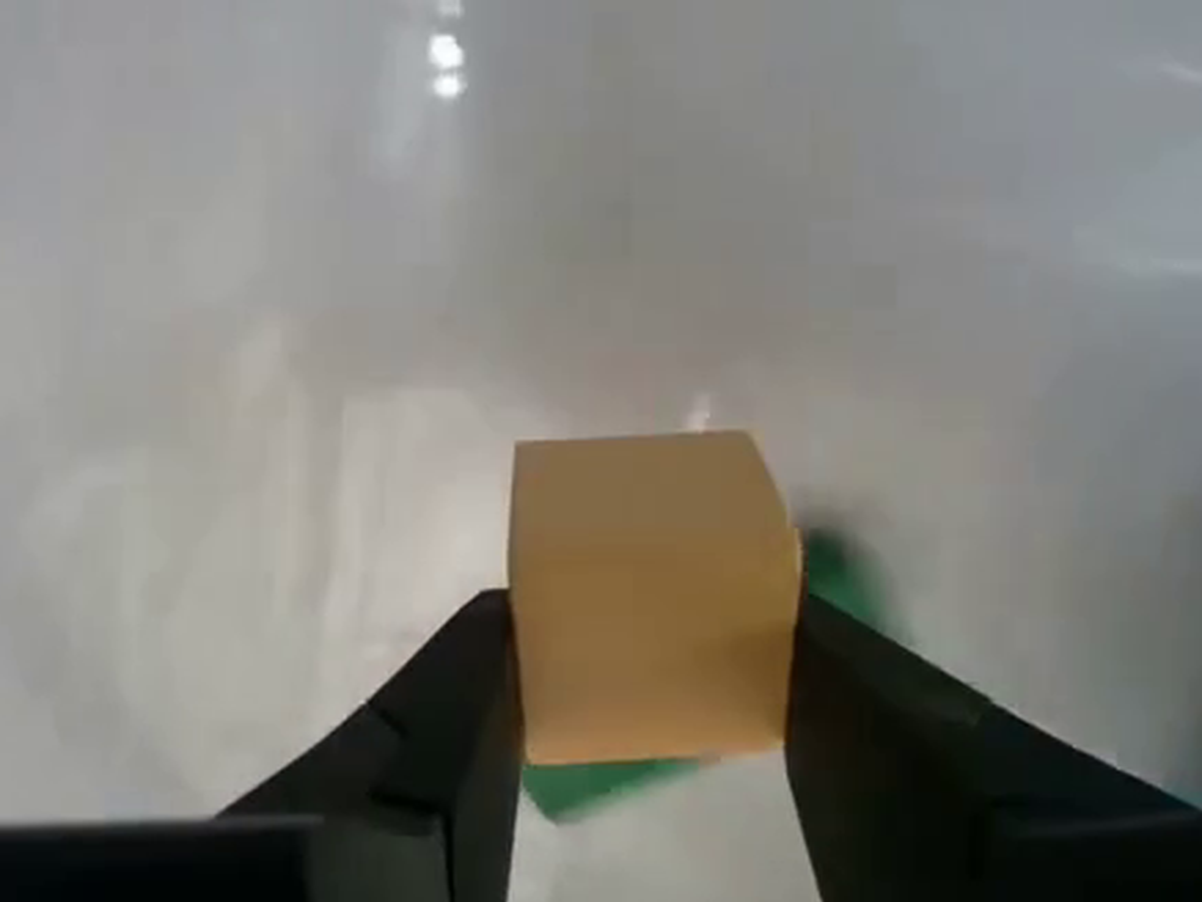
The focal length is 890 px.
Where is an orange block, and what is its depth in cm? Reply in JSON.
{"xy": [653, 537], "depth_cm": 9.5}
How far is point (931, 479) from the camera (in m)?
0.157
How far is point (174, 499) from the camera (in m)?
0.156
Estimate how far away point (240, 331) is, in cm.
14.4
